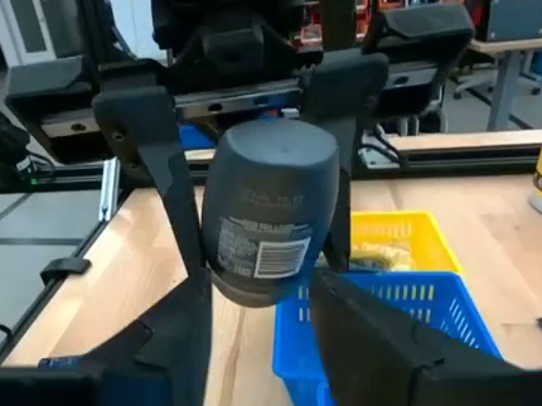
To bring the jaws onto the blue bin at [426, 293] vertically in the wrist view, the gripper should travel 13 centimeters down.
For the fingers to line up with the blue bin at [426, 293], the hand should shift 17 centimeters right.
The gripper's remaining advance to be level with the blue bin at [426, 293] is 21 centimeters.
